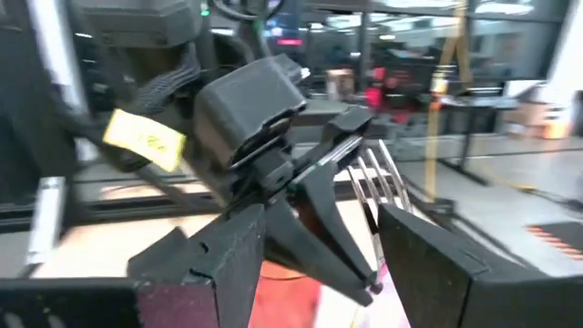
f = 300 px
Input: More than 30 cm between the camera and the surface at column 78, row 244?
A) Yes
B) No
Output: A) Yes
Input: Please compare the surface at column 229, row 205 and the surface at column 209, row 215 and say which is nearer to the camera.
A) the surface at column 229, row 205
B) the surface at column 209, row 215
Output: A) the surface at column 229, row 205
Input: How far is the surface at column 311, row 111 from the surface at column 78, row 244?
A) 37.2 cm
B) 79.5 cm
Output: B) 79.5 cm
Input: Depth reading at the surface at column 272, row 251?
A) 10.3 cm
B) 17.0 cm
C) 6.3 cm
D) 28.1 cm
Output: B) 17.0 cm
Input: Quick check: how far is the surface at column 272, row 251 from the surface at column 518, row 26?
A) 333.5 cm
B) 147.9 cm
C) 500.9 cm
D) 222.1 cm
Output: C) 500.9 cm
